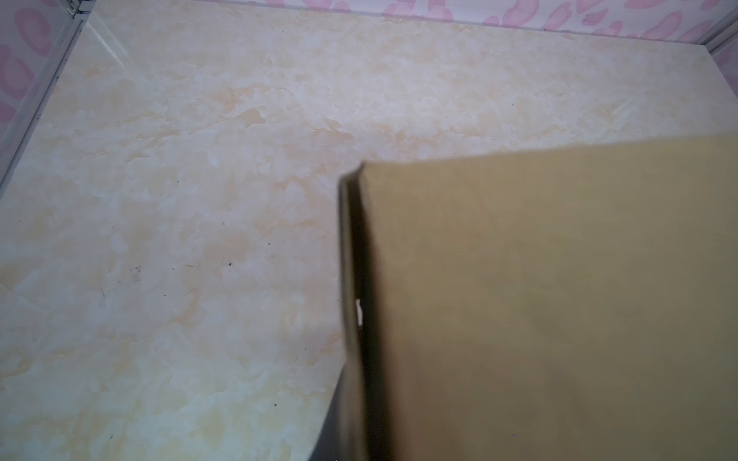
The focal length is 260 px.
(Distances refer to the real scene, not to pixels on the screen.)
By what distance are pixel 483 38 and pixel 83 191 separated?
637mm

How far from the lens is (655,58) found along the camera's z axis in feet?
1.58

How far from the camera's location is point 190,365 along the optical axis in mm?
260

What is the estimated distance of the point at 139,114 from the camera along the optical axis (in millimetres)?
350

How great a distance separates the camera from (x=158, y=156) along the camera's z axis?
0.33 metres

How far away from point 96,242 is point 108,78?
23.6 cm

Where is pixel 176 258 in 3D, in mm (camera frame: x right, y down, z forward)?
(-207, 30, 293)

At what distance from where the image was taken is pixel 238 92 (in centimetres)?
37.6

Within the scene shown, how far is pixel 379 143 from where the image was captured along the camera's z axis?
1.206 ft

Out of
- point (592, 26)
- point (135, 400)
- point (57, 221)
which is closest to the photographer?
point (135, 400)

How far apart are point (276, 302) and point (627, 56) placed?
723 mm

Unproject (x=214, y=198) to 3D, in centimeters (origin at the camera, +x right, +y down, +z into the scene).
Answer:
(-17.9, -3.7, 32.0)

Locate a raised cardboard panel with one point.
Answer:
(559, 299)

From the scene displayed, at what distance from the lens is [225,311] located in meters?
0.28

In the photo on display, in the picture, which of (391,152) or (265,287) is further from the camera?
(391,152)

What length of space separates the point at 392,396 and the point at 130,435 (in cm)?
28.1

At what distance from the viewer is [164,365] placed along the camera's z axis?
0.847ft
